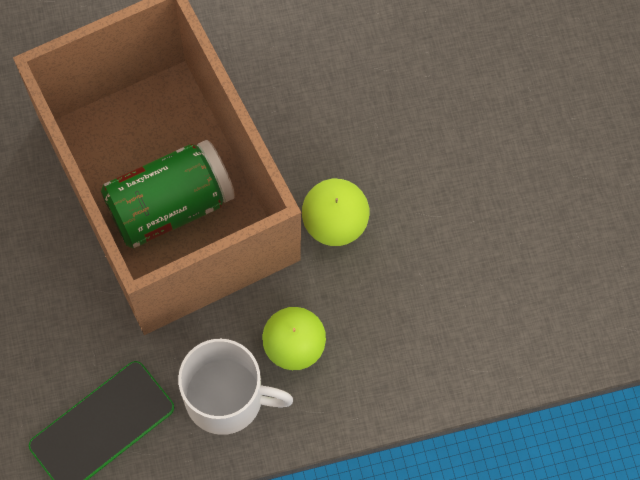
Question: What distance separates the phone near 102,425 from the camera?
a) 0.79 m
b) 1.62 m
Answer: b

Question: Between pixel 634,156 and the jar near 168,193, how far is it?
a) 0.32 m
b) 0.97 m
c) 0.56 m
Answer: c

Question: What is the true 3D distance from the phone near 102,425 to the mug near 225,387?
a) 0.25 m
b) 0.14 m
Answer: b

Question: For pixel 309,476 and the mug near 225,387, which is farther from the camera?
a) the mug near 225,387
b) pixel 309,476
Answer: b

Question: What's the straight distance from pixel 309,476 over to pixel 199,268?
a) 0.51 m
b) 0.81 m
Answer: b

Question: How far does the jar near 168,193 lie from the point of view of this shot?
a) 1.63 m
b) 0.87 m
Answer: a

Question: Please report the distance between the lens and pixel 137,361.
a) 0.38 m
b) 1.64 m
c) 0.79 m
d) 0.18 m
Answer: b

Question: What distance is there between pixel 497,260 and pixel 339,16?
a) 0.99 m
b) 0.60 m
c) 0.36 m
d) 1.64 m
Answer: c

